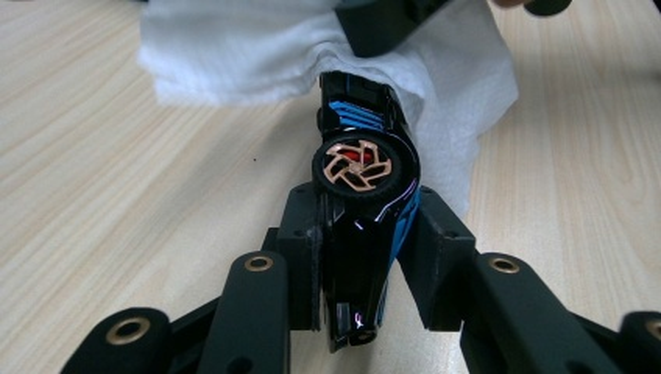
1. I need the actual distance from the white wipe located at (x=312, y=47) to the toy car located at (x=362, y=211), not the on-screen one. Measure in millimetres. Return JSON.
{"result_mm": 58}
2. Guess how far the toy car located at (x=362, y=211) is from the lens. Measure in millimetres. Return JSON.
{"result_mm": 75}
3. Depth-wise, point (x=47, y=36) or the white wipe located at (x=312, y=47): which comes first? Return JSON.
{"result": "white wipe located at (x=312, y=47)"}
4. Tell me how far it is between point (x=47, y=36) and point (x=402, y=109). Measure in millimetres. Return JSON.
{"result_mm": 279}
